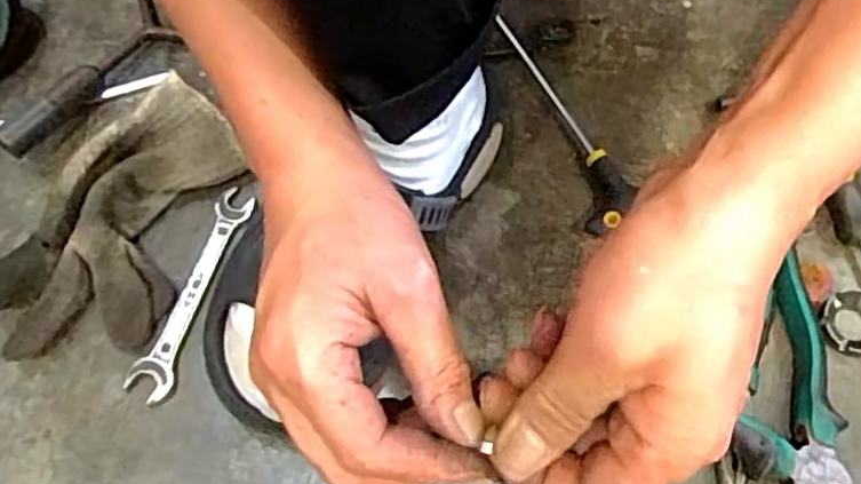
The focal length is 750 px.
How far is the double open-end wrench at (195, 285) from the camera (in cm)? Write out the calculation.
Opposite edges: (255, 183), (145, 403)
True size parallel to the image plane ≈ 16.0 cm
Size in the image = √((255 - 145)² + (403 - 183)²) = 246 px
Distance from the camera = focal length · true size / size in the image = 750 · 16.0 / 246 = 48.8 cm
